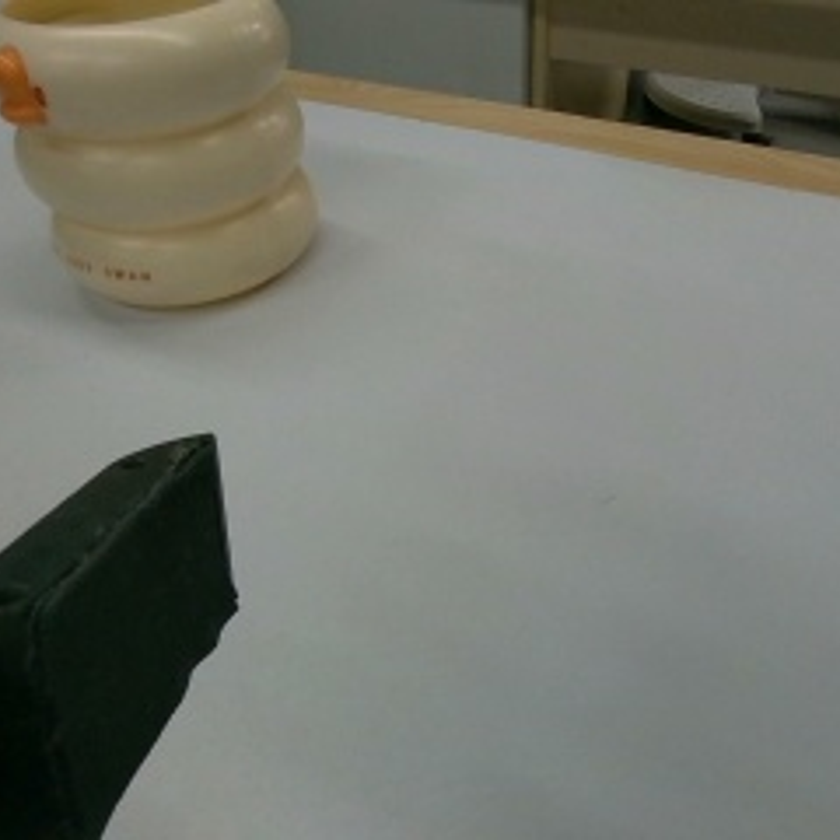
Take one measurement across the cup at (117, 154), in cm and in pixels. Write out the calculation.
True span: about 9.4 cm
Opposite edges: (15, 154), (299, 154)
Span in pixels = 299 - 15 = 284 px
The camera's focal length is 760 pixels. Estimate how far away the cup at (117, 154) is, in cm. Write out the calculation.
Distance = focal length * true span / span in pixels = 760 * 9.4 / 284 = 25.2 cm
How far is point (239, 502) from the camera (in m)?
0.217
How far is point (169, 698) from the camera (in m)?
0.080
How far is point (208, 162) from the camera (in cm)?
25.6
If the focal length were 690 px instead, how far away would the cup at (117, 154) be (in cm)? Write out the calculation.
Distance = focal length * true span / span in pixels = 690 * 9.4 / 284 = 22.8 cm
